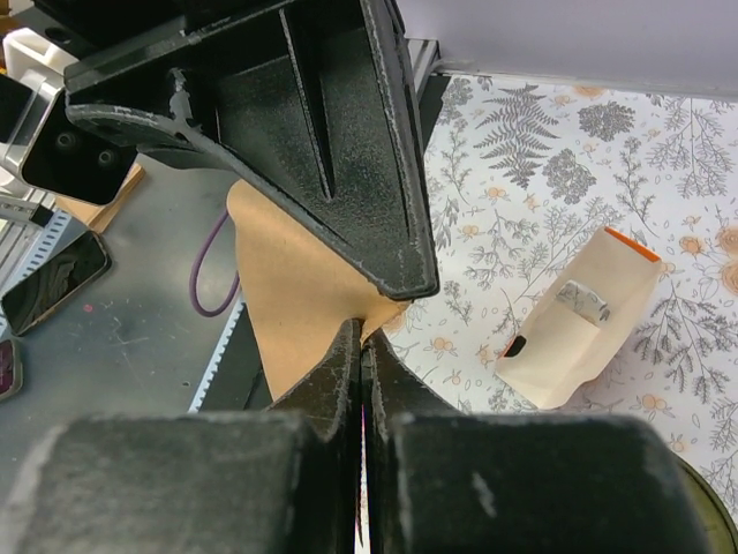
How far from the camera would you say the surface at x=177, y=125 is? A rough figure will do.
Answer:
Around 5 in.
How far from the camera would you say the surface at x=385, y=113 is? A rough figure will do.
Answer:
Around 4 in.
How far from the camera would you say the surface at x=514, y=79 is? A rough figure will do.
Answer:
Around 23 in.
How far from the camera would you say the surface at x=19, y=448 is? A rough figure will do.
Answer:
Around 22 in.
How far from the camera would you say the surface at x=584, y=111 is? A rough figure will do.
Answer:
Around 22 in.
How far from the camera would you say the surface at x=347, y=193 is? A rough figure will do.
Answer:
Around 5 in.
